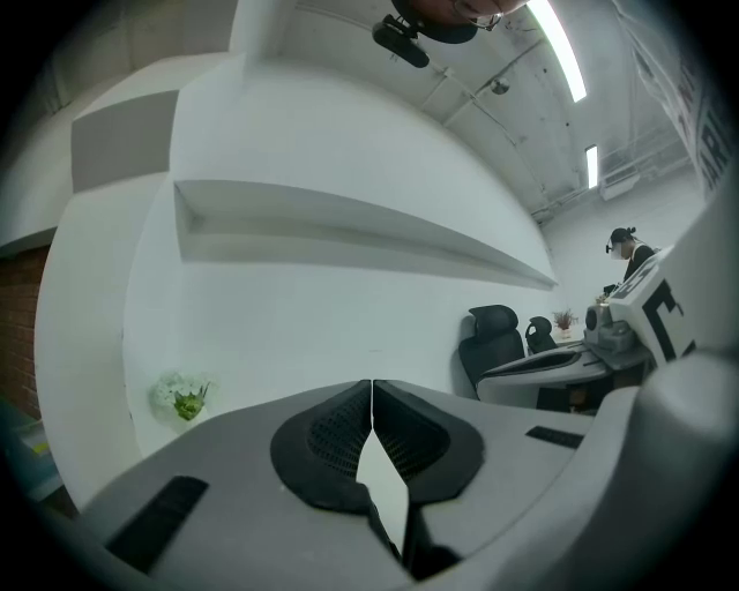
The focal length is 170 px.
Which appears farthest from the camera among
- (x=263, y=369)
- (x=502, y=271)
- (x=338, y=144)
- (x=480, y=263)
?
(x=502, y=271)

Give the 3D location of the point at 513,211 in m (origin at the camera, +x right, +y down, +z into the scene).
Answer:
(1.612, -0.931, 1.539)

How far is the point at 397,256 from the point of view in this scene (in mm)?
715

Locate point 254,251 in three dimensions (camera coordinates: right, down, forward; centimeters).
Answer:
(-34.2, -12.6, 45.1)

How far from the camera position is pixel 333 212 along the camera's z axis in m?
0.509

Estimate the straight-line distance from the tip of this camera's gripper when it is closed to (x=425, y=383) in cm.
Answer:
60.6

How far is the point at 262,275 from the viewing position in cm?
44.7

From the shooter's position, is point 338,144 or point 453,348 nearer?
point 338,144

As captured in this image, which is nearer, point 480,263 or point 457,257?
point 457,257

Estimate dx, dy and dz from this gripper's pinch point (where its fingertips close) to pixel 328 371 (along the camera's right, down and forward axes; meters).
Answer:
(-0.128, 0.166, 0.352)

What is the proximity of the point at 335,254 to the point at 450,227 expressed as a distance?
0.497 meters

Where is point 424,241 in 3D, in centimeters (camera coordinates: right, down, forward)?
(24.8, -24.1, 76.9)

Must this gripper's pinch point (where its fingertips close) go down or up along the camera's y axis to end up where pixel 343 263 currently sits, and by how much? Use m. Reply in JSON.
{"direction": "up", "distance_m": 0.156}

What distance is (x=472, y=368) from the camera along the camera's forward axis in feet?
2.116

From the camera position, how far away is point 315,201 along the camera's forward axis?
0.447 m

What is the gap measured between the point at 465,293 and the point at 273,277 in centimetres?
91.0

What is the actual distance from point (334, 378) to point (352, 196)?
1.719ft

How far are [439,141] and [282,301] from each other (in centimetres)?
160.8

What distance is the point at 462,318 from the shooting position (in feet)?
2.676

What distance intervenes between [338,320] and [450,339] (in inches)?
20.52

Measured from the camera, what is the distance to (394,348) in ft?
1.925

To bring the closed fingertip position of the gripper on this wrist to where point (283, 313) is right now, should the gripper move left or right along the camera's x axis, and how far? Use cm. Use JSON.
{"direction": "left", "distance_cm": 24.9}

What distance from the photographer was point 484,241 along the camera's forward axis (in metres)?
0.829

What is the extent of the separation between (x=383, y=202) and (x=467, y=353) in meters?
0.686

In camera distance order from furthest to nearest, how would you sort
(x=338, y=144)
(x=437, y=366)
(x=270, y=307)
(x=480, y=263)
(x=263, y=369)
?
(x=480, y=263), (x=437, y=366), (x=338, y=144), (x=270, y=307), (x=263, y=369)

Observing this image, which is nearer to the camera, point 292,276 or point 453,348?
point 292,276

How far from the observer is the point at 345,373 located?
18.99 inches
